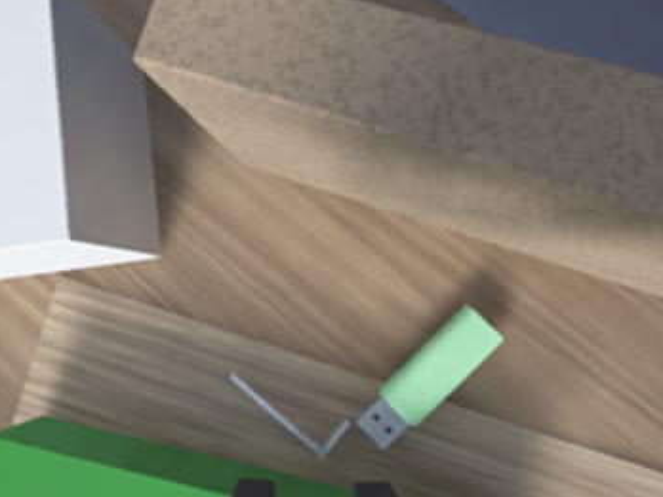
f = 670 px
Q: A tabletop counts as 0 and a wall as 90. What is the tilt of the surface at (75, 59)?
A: 90°
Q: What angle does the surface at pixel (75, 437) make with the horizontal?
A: 90°
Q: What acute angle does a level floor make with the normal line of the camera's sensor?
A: 84°
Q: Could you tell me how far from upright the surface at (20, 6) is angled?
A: 90°
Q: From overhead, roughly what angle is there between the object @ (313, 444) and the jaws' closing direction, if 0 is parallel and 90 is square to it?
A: 37°
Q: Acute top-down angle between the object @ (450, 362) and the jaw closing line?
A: 46°
